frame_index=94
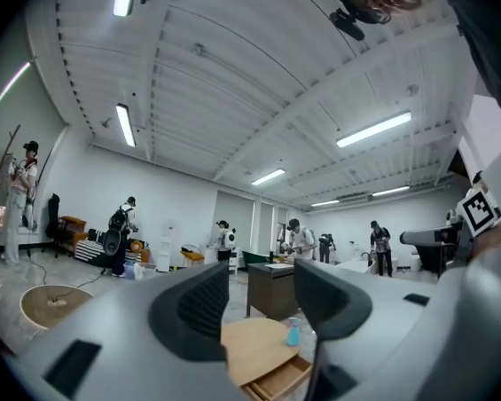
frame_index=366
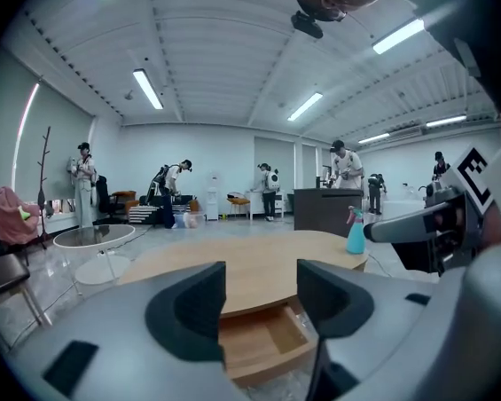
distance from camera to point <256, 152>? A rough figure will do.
approx. 3.9 m
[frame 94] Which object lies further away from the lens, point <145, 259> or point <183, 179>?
point <183, 179>
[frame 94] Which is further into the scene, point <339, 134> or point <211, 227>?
point <211, 227>
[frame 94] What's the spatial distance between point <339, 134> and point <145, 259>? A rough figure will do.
approx. 4.6 m
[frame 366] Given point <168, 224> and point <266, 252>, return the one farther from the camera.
point <168, 224>
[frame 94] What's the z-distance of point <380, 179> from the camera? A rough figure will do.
approx. 2.9 m
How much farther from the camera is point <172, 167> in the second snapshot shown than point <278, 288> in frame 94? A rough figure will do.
1.0 m
